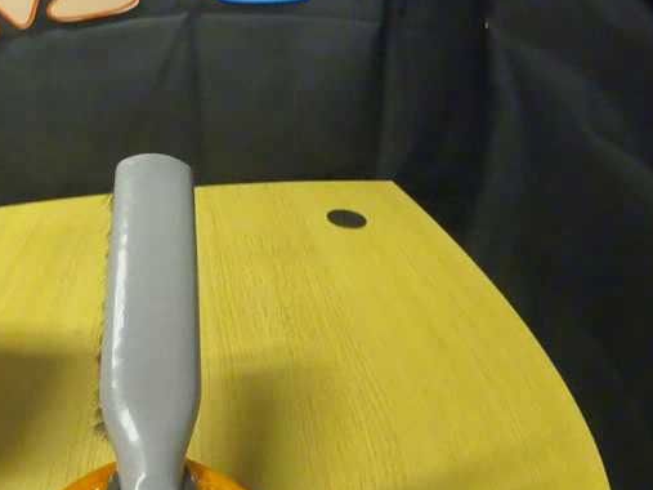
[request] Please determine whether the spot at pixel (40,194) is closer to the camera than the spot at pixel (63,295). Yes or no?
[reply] no
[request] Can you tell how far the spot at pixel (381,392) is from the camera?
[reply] Maybe 29.6cm.
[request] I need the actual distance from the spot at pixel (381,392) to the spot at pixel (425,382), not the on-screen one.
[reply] Approximately 4.2cm.
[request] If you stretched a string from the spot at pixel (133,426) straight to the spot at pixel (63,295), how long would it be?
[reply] It comes to 29.8cm.
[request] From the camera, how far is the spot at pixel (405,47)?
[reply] It's roughly 67.7cm from the lens.
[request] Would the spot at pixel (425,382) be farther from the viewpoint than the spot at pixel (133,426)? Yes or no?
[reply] yes
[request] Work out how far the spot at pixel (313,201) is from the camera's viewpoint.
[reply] About 60.1cm.
